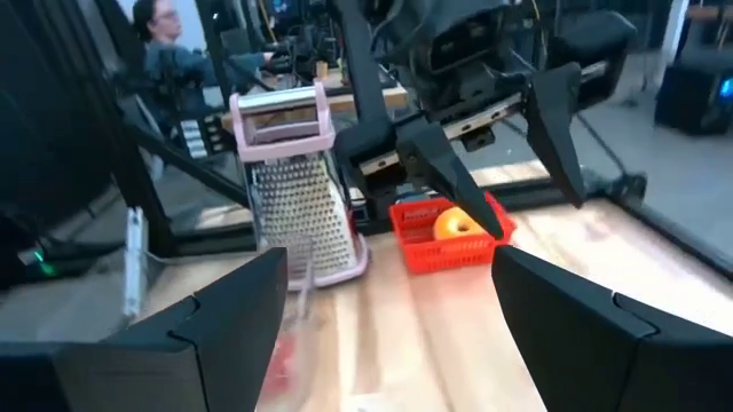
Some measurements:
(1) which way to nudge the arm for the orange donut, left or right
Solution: Measured against the claw, the orange donut lies right.
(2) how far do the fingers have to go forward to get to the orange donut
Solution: To be level with the orange donut, the gripper must still advance 39.4 cm.
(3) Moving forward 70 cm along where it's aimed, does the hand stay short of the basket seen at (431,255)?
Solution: No.
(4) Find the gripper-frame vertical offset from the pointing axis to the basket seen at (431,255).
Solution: The TCP, moving up or down in gripper coordinates to center on the basket seen at (431,255), needs to go 18.4 cm down.
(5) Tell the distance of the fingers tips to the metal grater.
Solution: From the fingertips, the distance to the metal grater comes to 37.0 cm.
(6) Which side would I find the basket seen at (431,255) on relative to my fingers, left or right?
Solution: The lateral correction needed for the basket seen at (431,255) is to the right.
